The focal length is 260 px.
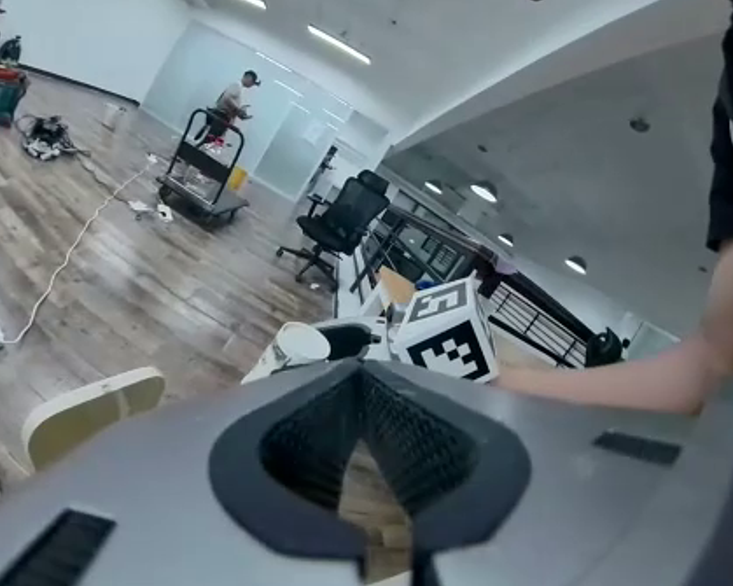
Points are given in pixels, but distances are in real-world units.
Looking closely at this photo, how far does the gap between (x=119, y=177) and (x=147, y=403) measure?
232.0 cm

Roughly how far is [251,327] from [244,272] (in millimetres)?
559

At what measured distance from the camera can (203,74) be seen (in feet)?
11.542

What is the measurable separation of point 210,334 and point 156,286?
14.73 inches

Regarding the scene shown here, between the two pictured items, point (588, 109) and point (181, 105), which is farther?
point (181, 105)

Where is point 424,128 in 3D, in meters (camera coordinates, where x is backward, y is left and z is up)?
(-2.962, -0.791, 2.111)

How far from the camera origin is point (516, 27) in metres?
1.753

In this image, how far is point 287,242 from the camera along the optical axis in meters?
2.767

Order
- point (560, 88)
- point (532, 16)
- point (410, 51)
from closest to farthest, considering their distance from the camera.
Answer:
point (532, 16) < point (560, 88) < point (410, 51)

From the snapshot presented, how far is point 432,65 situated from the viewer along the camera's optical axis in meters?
3.263

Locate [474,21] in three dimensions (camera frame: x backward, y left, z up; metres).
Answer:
(-2.008, -1.410, 3.168)

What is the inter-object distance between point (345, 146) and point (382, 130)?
842 millimetres

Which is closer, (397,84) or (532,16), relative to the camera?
(532,16)

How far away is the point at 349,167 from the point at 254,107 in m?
2.281

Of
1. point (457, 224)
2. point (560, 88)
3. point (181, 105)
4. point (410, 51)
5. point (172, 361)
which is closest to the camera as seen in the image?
point (172, 361)

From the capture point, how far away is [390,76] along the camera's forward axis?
13.380 ft

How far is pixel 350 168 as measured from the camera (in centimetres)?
495.1

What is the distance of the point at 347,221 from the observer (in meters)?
2.409

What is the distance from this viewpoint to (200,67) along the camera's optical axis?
343.5 centimetres

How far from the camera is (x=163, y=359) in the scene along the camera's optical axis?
867mm

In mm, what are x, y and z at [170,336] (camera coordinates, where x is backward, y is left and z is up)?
(-963, 803, -218)

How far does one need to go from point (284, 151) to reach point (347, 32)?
264.4cm

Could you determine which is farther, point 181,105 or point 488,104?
point 181,105
